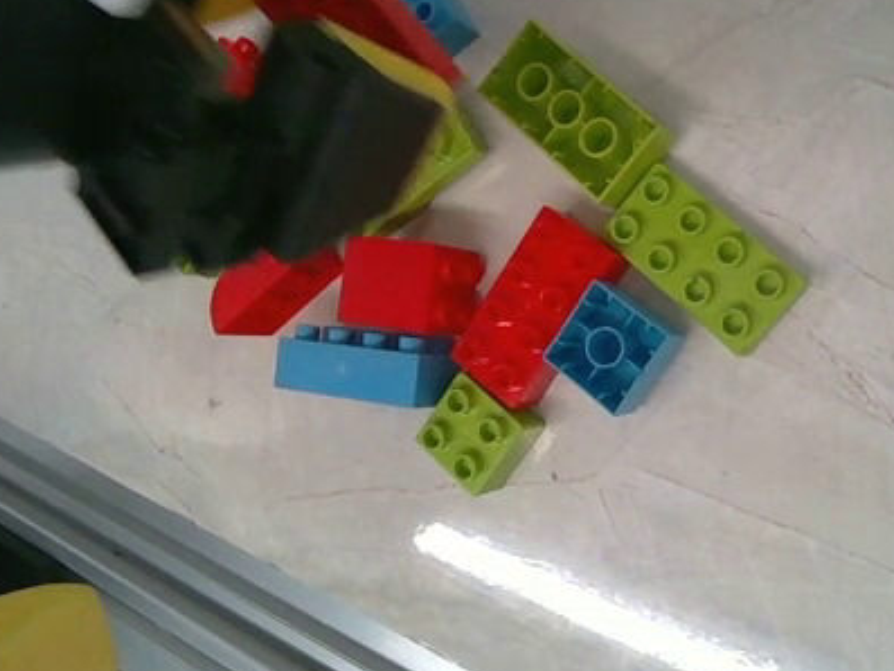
For grasp planning: is the width of the long lime green lego at (681, 239) less than 2 cm?
Answer:
no
Quick check: is the blue brick at (615, 345) more than 8.1 cm wide?
Answer:
no
Moving the long lime green lego at (681, 239) toward the blue brick at (615, 345): up or down, as seen in the picture?
Answer:
down
Please state how far the small red plastic brick at (559, 257) has to travel left/right, up/down and forward/back, in directions relative to the camera, to get to the long lime green lego at (681, 239).
Answer:
3.9 cm right, 0.6 cm up, 0.9 cm back
